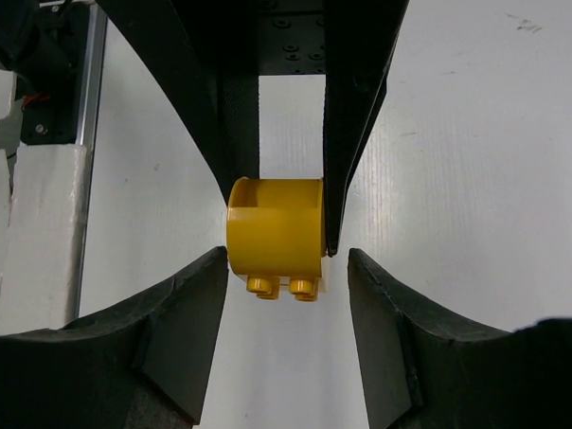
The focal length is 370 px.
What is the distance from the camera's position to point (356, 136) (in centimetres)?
11.8

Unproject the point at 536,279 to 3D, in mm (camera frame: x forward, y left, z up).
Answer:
(358, -249, -65)

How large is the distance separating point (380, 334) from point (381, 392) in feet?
0.047

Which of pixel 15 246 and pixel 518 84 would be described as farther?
pixel 15 246

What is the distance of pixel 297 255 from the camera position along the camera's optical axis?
0.409ft

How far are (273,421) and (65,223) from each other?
0.324m

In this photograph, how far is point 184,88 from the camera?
0.373 ft

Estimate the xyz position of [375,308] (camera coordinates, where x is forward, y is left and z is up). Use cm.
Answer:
(9.5, -2.3, -2.4)

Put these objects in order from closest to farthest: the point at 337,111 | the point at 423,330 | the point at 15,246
the point at 423,330 < the point at 337,111 < the point at 15,246

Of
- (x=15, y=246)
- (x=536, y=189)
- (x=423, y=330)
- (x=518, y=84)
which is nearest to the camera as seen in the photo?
(x=423, y=330)

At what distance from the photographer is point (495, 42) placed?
41.2cm

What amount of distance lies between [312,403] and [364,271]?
1.002 feet

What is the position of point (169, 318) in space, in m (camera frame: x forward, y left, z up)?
(0.090, 0.028, -0.025)

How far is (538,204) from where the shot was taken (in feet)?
1.218

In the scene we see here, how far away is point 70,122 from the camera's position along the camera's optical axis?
468 mm

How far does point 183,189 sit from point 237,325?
0.166 meters

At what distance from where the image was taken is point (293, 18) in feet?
0.398

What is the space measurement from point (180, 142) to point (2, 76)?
296mm

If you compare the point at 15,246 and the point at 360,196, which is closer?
the point at 360,196

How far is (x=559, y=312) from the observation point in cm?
34.9

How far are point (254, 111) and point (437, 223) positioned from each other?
0.289m

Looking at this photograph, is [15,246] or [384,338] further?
[15,246]

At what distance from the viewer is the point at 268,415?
0.373m
